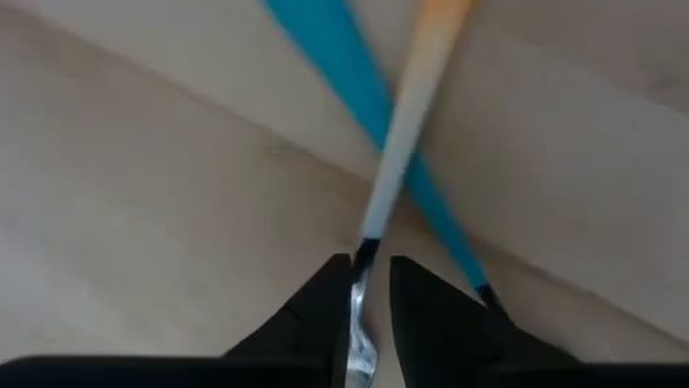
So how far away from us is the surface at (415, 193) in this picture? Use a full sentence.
Looking through the camera, the surface at (415, 193) is about 0.113 metres away.
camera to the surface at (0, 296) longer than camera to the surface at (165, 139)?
Yep.
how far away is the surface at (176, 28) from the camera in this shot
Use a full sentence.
The z-distance from the camera to the surface at (176, 28) is 0.117 metres.
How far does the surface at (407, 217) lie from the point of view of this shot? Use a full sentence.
The distance from the camera to the surface at (407, 217) comes out to 0.116 metres.
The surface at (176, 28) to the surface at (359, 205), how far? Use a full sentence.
In the real scene, the surface at (176, 28) and the surface at (359, 205) are separated by 0.070 metres, point to point.
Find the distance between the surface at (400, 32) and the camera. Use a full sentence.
Measured from the camera, the surface at (400, 32) is 0.106 metres away.
